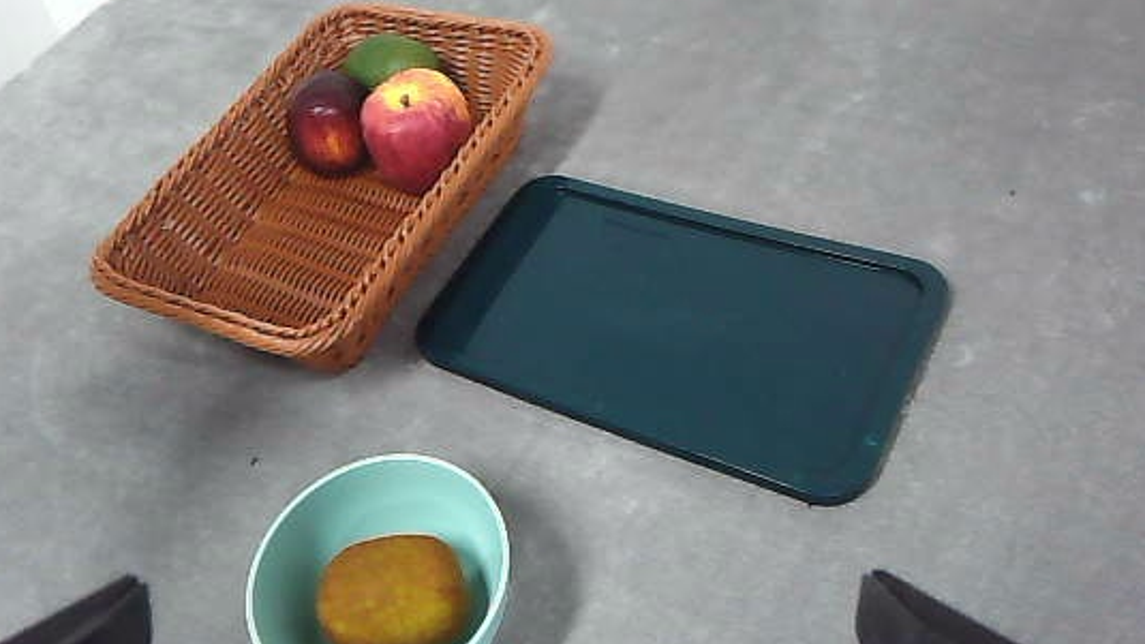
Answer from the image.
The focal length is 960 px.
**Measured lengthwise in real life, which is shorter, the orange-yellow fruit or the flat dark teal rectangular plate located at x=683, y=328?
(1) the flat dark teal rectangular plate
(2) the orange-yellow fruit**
(2)

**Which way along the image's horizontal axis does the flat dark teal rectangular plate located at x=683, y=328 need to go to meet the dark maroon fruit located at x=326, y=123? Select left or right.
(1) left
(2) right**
(1)

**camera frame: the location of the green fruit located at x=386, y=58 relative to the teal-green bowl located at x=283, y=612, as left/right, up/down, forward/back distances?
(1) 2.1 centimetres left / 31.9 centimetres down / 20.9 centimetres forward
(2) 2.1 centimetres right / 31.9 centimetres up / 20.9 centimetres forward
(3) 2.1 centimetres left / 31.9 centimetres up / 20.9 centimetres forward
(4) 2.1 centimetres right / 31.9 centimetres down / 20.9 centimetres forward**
(2)

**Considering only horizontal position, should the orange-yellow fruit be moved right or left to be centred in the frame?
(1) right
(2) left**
(1)

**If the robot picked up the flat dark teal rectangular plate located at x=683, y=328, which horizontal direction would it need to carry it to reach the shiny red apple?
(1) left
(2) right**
(1)

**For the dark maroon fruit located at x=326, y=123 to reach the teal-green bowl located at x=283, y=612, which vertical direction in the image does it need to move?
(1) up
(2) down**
(2)

